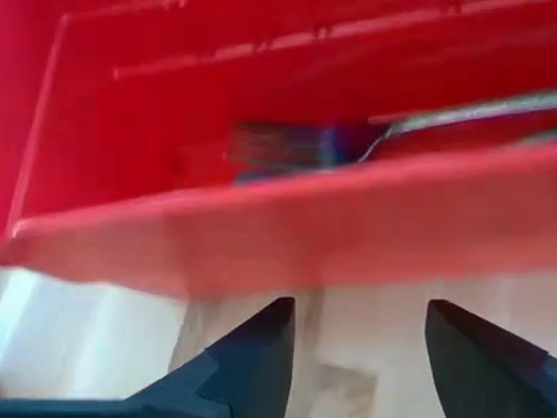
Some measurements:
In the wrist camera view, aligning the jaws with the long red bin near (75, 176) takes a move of four inches to the left and one inch up.
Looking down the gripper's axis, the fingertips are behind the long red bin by two inches.
